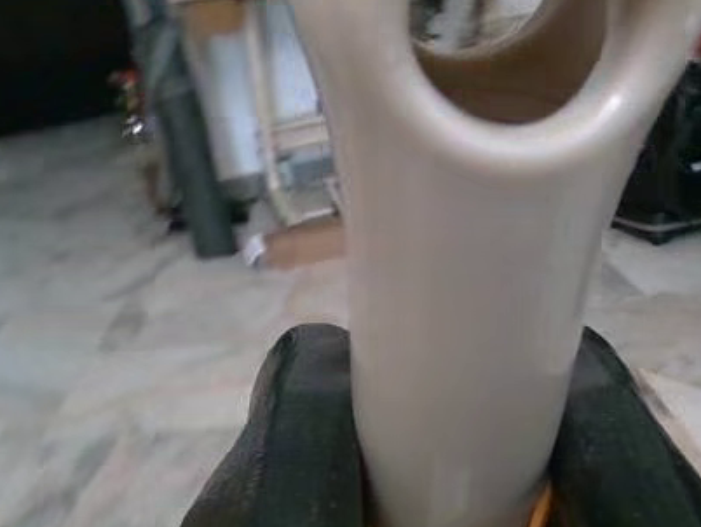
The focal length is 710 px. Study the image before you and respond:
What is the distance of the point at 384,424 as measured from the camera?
0.064 m

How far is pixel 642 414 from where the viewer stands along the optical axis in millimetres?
81

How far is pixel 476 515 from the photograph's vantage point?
0.066m

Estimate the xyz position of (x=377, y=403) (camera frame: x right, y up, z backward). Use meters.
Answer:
(0.002, -0.012, -0.063)

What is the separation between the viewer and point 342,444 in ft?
0.219

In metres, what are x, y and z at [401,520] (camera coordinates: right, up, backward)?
(0.005, -0.025, -0.068)

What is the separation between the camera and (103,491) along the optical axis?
1228 mm

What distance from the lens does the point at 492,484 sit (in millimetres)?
65

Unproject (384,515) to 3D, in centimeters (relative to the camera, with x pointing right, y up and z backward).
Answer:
(0.3, -2.5, -6.9)

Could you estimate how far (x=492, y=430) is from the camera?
6.1 cm

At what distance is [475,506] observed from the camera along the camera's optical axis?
66 millimetres

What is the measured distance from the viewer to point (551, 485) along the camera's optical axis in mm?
69
